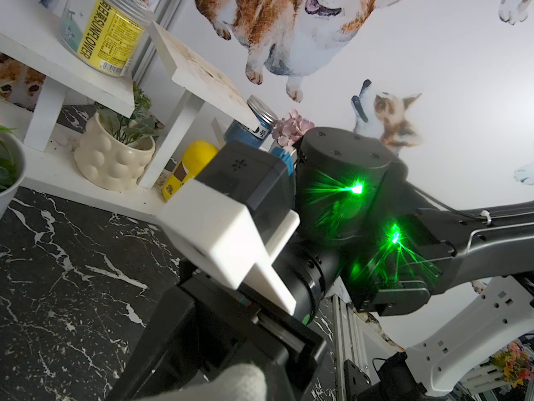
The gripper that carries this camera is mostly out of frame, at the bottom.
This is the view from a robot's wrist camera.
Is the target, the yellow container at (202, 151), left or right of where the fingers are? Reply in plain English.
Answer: To bring the tool in line with the yellow container at (202, 151), nudge it left.
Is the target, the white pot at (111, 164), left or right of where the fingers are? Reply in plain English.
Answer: To bring the tool in line with the white pot at (111, 164), nudge it left.
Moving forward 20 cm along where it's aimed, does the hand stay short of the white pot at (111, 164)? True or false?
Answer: True
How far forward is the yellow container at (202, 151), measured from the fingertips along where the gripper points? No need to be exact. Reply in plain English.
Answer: Along the gripper's pointing direction, the yellow container at (202, 151) lies ahead of the fingertips by 17 in.
